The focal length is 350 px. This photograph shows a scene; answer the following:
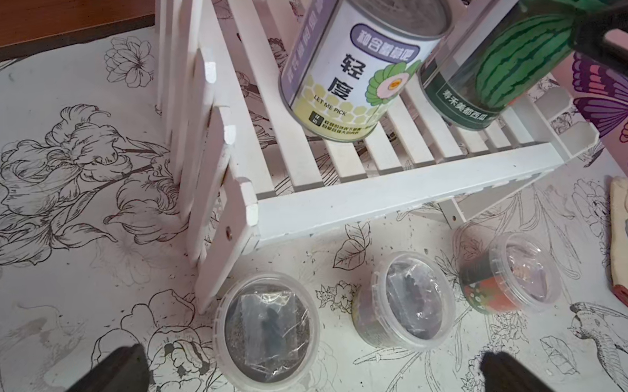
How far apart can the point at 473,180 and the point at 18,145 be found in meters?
0.35

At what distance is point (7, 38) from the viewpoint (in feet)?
0.99

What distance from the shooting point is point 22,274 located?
0.825ft

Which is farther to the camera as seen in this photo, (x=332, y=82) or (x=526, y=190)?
(x=526, y=190)

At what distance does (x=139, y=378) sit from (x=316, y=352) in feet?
0.50

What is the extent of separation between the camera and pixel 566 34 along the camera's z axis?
0.21m

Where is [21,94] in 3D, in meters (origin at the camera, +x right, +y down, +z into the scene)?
(-0.253, -0.083, 0.302)

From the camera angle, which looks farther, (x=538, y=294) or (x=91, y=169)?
(x=538, y=294)

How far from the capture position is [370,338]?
12.26 inches

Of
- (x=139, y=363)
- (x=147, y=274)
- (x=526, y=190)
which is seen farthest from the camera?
(x=526, y=190)

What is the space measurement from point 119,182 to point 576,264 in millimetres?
534

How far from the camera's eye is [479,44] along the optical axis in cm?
23.5

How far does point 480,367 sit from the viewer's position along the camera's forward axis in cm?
34.9

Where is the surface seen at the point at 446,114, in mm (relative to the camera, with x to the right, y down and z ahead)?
(105, -61, 277)

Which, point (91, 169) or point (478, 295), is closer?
point (91, 169)

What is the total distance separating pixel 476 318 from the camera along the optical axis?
1.221 ft

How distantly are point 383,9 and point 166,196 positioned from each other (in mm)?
231

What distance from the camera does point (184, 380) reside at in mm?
261

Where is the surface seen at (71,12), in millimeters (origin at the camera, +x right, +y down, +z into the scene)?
(-237, -169, 336)

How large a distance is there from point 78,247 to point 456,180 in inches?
10.91

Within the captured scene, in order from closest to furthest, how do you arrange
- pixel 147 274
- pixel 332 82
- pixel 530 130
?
1. pixel 332 82
2. pixel 147 274
3. pixel 530 130

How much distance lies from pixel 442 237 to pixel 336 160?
0.760 ft

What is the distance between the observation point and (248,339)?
23.0 cm
